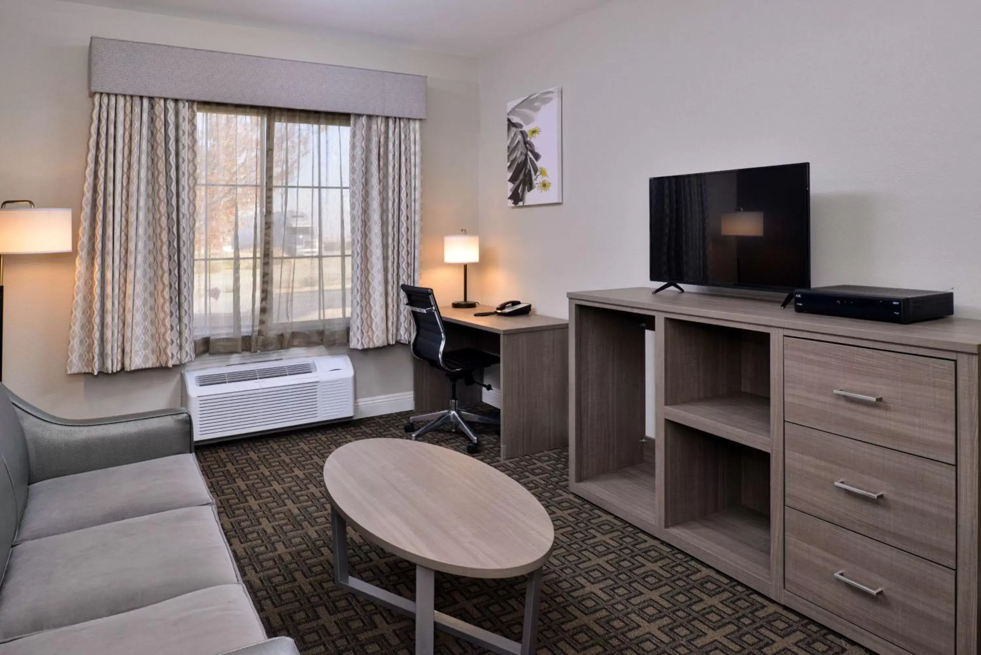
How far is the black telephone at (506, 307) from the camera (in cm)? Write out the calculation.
Opposite edges: (474, 313), (529, 312)
Real span across the line of sight ≈ 35.8 cm
Span in the image = √((529 - 474)² + (313 - 312)²) = 55 px
Focal length ≈ 670 px
Distance = focal length × real span / span in the image = 670 × 35.8 / 55 = 436.1 cm
